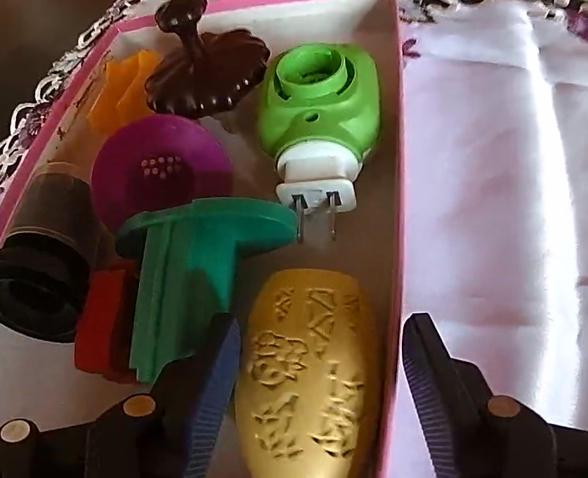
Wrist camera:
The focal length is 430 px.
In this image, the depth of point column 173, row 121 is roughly 15 cm.
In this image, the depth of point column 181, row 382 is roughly 9 cm.
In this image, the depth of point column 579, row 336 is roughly 13 cm.
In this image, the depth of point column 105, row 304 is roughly 14 cm.
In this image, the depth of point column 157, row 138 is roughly 15 cm.
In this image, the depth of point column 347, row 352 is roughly 12 cm.
